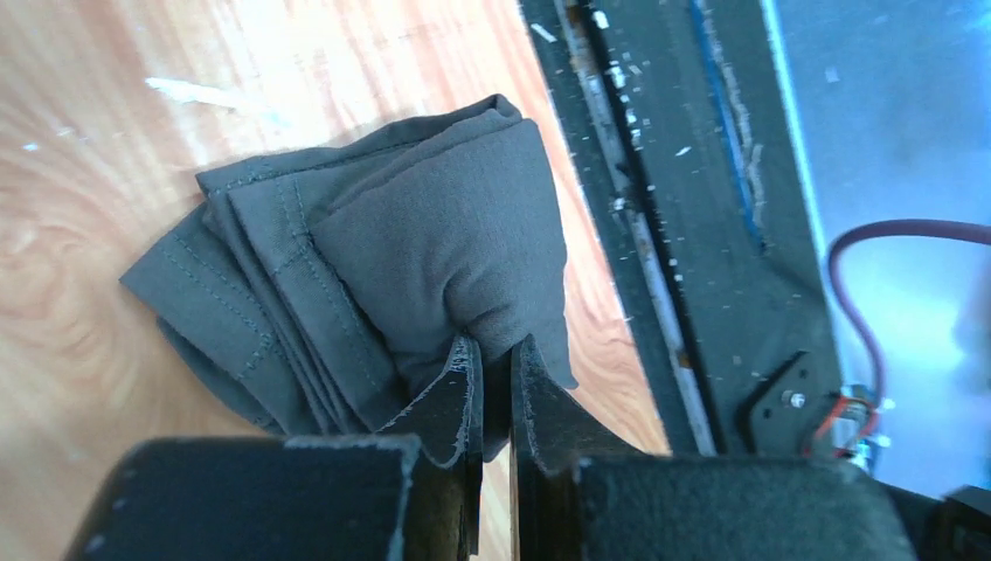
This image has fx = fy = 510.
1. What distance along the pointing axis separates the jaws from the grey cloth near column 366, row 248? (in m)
around 0.007 m
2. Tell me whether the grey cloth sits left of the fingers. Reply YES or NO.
YES
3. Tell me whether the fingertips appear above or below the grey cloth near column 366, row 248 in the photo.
below
